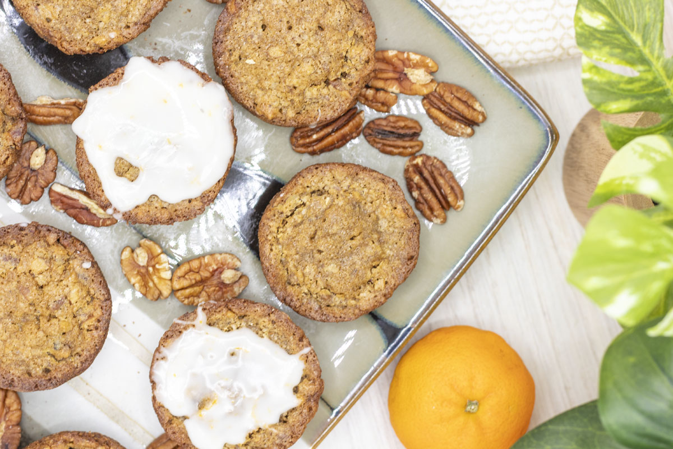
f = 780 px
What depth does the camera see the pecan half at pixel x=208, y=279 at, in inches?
About 13.4 inches.

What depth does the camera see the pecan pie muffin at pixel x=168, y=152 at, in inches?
About 12.8 inches.

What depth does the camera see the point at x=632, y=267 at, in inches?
About 8.5 inches.

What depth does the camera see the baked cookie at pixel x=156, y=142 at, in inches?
About 12.7 inches.

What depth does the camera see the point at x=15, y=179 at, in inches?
About 13.3 inches.

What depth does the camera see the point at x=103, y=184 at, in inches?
About 12.9 inches.

